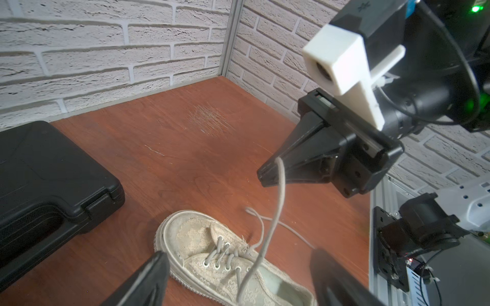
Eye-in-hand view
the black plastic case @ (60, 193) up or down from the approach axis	down
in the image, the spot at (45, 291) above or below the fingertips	below
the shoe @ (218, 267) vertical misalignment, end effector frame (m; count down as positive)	0.145
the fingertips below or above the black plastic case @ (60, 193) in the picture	below
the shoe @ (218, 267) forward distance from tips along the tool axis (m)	0.085
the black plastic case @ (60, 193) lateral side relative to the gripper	left
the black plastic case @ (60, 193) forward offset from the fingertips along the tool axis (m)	0.119
